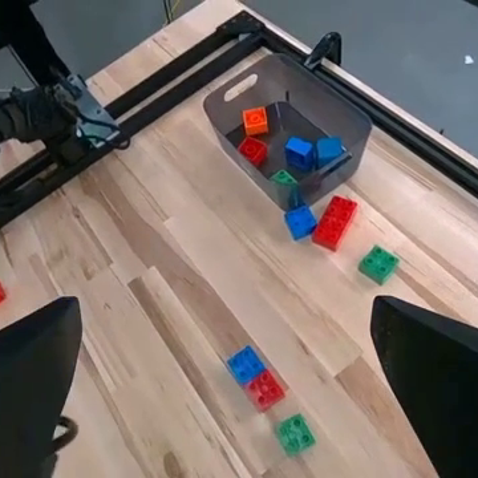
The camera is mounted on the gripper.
If this image loads line by line from the top down, which of the green block near (295, 436) or the blue block near (244, 364) appears on screen first?
the blue block
Reading the image line by line, starting at the top like a page of text, which of the green block near (295, 436) or the blue block near (244, 364) comes later?
the green block
To come at the blue block near (244, 364) from its side facing away from the gripper, should you approach it from its right or left, in the camera's view?
right
